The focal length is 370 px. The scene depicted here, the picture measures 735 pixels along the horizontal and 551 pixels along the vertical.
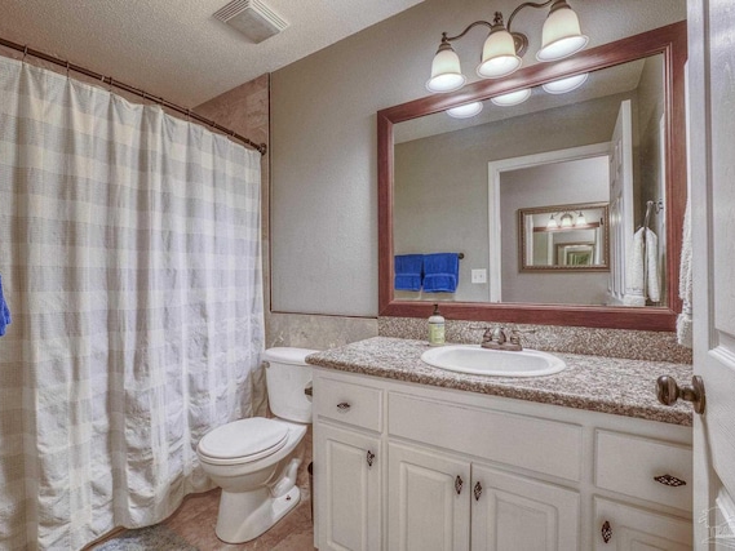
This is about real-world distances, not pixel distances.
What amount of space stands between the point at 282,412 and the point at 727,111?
193cm

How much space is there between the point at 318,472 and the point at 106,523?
0.96 metres

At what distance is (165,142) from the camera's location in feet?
5.66

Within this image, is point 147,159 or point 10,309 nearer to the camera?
point 10,309

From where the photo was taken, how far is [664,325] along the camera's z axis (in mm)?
1247

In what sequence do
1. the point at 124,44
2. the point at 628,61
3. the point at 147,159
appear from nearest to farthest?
the point at 628,61 < the point at 147,159 < the point at 124,44

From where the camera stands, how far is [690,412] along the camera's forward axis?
0.82m

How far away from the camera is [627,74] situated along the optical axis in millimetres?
1335

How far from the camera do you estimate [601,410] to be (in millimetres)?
904

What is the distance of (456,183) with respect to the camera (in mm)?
1668

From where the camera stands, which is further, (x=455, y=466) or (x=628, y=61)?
(x=628, y=61)

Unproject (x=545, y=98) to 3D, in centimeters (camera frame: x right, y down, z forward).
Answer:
(70, -70, 146)

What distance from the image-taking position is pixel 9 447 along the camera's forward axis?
1.28 meters

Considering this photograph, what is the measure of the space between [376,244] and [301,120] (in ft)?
2.95

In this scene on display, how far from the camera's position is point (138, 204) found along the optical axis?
5.37ft

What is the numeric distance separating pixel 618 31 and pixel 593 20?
0.10m

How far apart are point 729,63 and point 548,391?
0.74 meters

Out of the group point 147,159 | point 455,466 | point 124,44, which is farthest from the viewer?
point 124,44

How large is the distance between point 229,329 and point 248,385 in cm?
37

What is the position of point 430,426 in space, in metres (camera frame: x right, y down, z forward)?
(0.19, 0.47, 1.14)

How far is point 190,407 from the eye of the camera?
5.98 ft

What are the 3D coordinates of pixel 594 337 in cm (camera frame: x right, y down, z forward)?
(83, 23, 136)
